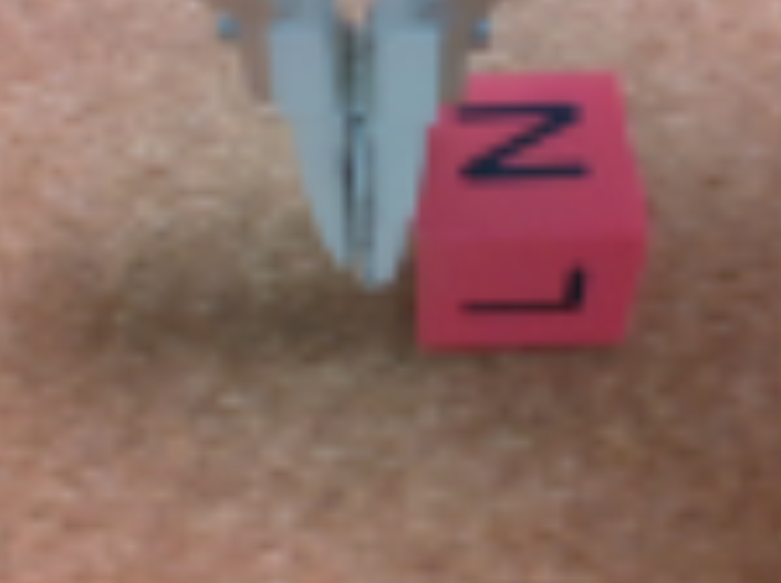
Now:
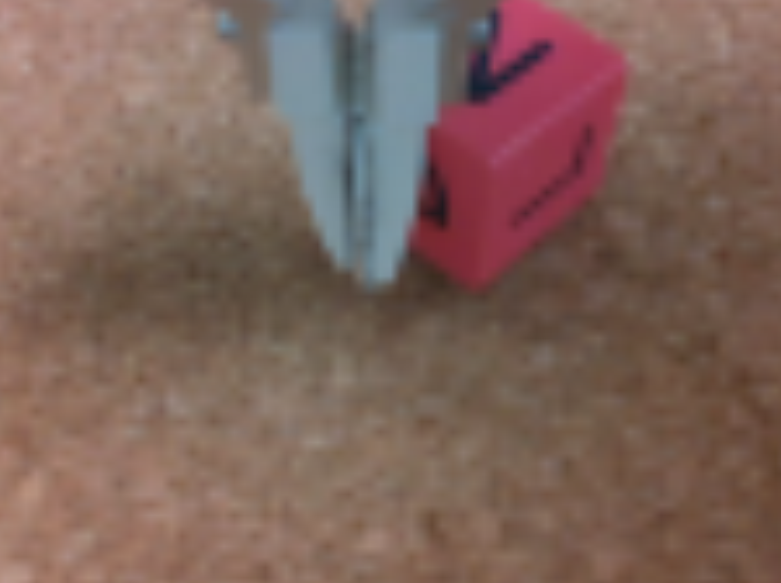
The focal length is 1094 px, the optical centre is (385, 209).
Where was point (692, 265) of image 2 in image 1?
out of view
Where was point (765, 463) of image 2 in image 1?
out of view
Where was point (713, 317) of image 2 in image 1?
out of view
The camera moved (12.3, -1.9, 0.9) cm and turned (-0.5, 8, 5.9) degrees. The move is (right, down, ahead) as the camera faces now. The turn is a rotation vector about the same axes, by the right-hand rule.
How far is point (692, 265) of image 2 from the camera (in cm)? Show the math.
Match in image 1: out of view, so can't triangulate
Depth ≈ 19.8 cm
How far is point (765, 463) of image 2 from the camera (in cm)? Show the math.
Match in image 1: out of view, so can't triangulate
Depth ≈ 17.6 cm
